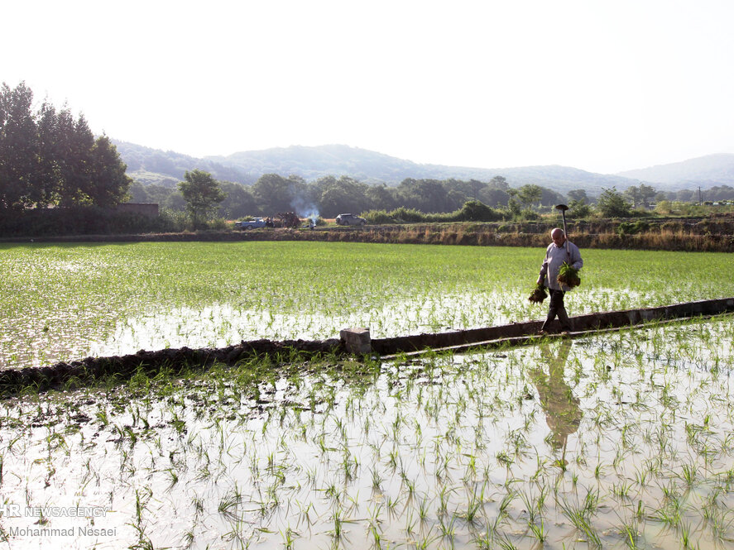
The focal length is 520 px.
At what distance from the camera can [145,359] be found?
17.1 ft

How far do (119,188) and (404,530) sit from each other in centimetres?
4550

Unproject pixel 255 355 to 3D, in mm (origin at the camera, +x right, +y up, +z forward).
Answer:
(-1187, -854, 5519)

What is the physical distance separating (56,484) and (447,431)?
2.55m

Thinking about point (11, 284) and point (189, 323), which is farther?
point (11, 284)

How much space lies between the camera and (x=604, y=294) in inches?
374

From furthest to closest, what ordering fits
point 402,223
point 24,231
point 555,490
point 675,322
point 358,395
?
1. point 402,223
2. point 24,231
3. point 675,322
4. point 358,395
5. point 555,490

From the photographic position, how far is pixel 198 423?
3.98m

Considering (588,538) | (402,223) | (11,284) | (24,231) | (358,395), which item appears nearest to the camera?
(588,538)

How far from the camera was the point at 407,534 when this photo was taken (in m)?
2.58

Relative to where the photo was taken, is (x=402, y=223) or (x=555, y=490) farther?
(x=402, y=223)

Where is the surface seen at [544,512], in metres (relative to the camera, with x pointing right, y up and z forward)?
(0.94, -1.26, 2.75)

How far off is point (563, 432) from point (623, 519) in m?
1.13

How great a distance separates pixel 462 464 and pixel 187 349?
3.25 metres

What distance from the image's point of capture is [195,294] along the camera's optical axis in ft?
33.2

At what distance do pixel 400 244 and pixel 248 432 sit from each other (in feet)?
85.2

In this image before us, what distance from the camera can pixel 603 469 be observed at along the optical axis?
3.20 m

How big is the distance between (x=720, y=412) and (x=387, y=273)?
32.9 ft

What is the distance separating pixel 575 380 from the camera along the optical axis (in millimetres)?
4939

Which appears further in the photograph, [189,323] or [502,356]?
[189,323]

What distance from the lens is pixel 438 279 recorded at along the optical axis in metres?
12.4

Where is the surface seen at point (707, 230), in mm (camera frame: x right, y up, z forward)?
(14177, 1856, 21605)

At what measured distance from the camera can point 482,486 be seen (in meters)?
3.04
